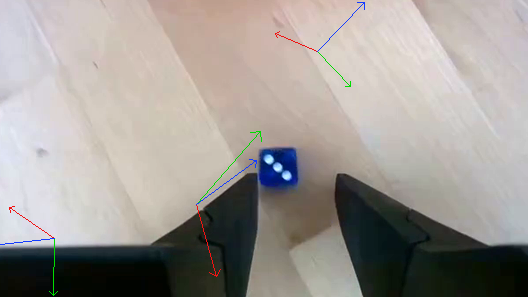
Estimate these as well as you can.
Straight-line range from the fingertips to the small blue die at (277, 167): 0.014m.
